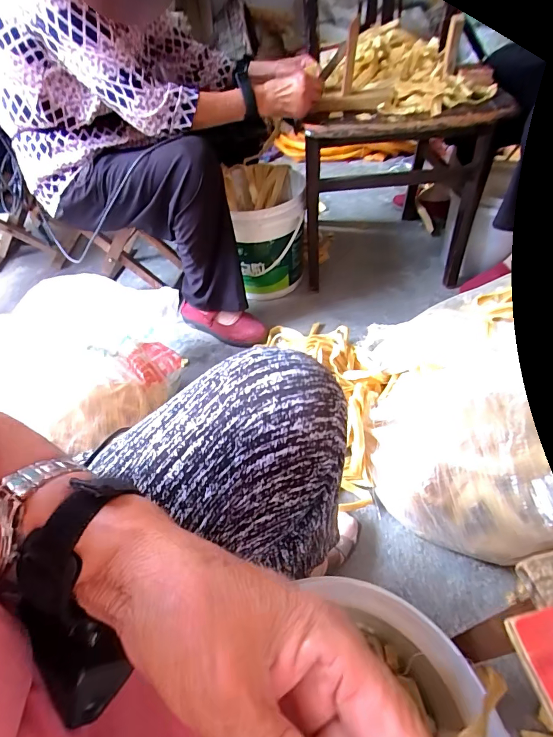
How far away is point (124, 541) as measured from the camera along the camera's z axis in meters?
0.164

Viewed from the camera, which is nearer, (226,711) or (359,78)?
(226,711)

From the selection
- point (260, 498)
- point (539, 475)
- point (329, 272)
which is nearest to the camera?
point (260, 498)

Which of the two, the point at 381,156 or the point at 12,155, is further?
the point at 381,156

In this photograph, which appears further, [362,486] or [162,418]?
[362,486]

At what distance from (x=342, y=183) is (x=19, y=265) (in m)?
1.092

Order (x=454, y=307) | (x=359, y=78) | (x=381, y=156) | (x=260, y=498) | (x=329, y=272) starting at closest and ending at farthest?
(x=260, y=498) → (x=454, y=307) → (x=359, y=78) → (x=329, y=272) → (x=381, y=156)

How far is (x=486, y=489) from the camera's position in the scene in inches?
20.70

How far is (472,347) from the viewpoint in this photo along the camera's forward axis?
68.9 centimetres

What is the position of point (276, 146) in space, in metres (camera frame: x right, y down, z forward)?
(-0.001, -1.088, 1.889)

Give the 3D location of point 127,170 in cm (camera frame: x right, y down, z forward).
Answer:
(-28.5, -37.9, 73.6)

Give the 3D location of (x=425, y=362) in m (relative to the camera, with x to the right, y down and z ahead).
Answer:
(0.274, -0.010, 0.712)

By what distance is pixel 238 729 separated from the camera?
0.115 meters

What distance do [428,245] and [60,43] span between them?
1.100 meters

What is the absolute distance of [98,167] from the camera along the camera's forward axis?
764 millimetres

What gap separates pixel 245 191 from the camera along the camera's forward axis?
100.9cm

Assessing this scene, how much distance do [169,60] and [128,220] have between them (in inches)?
18.04

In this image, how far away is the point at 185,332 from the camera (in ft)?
3.329

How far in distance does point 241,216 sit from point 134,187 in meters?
0.245

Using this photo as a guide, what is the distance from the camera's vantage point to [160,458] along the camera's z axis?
0.896 ft

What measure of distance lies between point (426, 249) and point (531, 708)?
115.2 cm

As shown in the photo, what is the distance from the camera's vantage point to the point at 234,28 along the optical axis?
173.3 centimetres

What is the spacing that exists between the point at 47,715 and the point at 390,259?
4.158 ft
